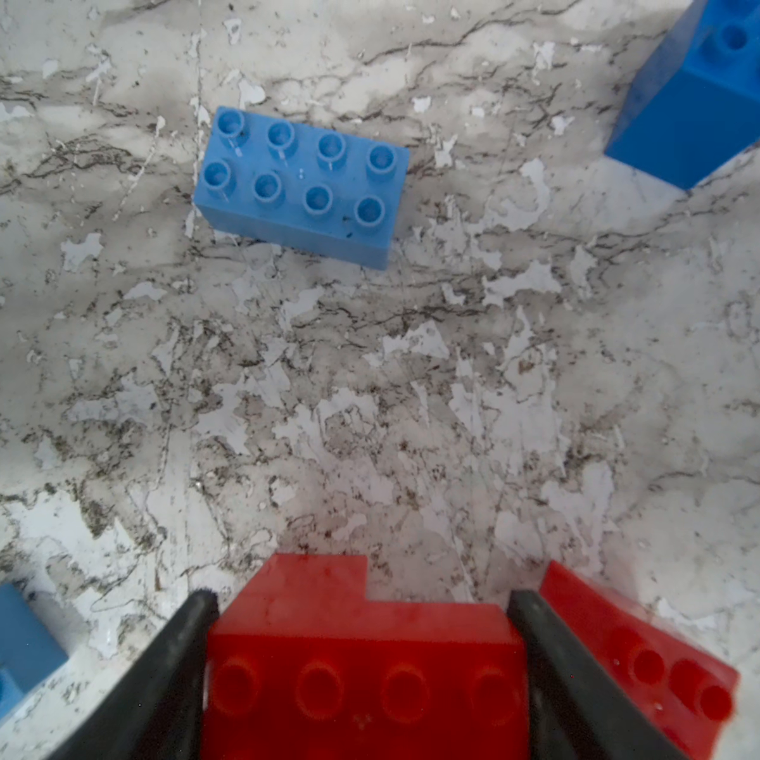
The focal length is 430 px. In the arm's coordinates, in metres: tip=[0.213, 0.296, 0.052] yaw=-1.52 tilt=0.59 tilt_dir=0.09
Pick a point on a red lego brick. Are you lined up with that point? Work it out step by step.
Red lego brick: at (367, 665)
Spot straight below the gripper: (355, 621)
Gap right in the picture ~ 0.002 m
Gap up in the picture ~ 0.000 m
Picture right, in the arm's axes = (cos(yaw), sin(yaw)) = (cos(-1.52), sin(-1.52)) = (0.051, -0.999)
Picture up, in the arm's axes = (-sin(yaw), cos(yaw)) = (0.999, 0.051)
Move = gap right * picture right + gap up * picture up = 0.002 * (0.051, -0.999) + 0.000 * (0.999, 0.051) = (0.000, -0.002) m
New position = tip + move = (0.213, 0.296) + (0.000, -0.002) = (0.213, 0.294) m
Length of the move = sqrt(0.000**2 + (-0.002)**2) = 0.002 m
Lined up (within 0.02 m)? 0.002 < 0.02, so yes
